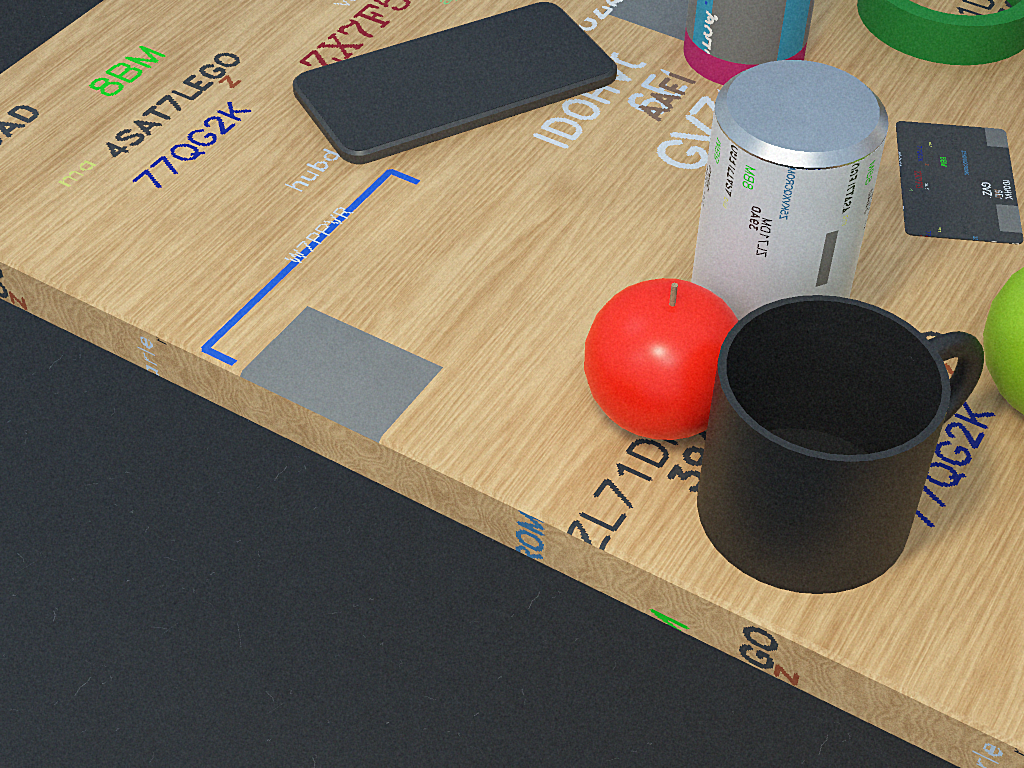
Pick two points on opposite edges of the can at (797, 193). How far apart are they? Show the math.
Actual span ≈ 6.4 cm
Edge pixels: (705, 181), (870, 203)
Span in pixels = sqrt((870 - 705)^2 + (203 - 181)^2) = 166 px
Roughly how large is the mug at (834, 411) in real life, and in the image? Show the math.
Actual span ≈ 11.1 cm
Edge pixels: (782, 588), (867, 304)
Span in pixels = sqrt((867 - 782)^2 + (588 - 304)^2) = 296 px
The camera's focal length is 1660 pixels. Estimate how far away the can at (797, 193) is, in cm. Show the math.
Distance = focal length * actual span / span in pixels = 1660 * 6.4 / 166 = 64.0 cm
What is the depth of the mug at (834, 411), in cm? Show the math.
Distance = focal length * actual span / span in pixels = 1660 * 11.1 / 296 = 62.2 cm
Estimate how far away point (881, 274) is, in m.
0.745
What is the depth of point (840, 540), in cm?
59.8
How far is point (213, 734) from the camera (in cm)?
142.8
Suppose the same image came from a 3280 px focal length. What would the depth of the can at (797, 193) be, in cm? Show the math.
Distance = focal length * actual span / span in pixels = 3280 * 6.4 / 166 = 126.5 cm
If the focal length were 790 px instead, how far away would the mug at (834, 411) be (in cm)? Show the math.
Distance = focal length * actual span / span in pixels = 790 * 11.1 / 296 = 29.6 cm
